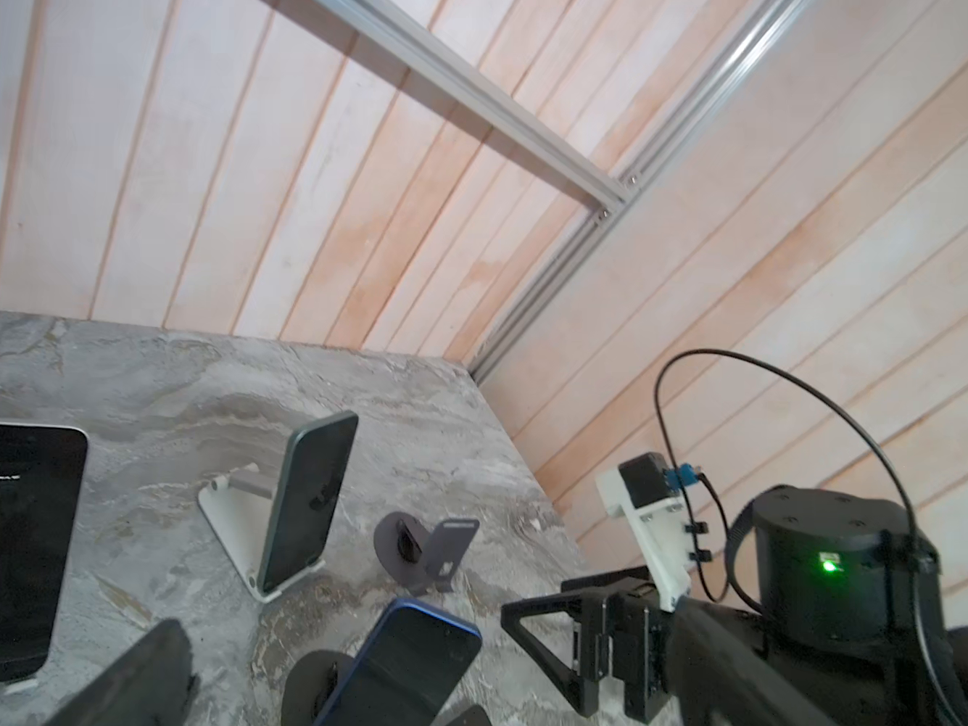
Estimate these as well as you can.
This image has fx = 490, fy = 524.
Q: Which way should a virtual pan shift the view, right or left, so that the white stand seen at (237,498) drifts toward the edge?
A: right
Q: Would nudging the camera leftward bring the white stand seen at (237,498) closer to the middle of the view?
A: yes
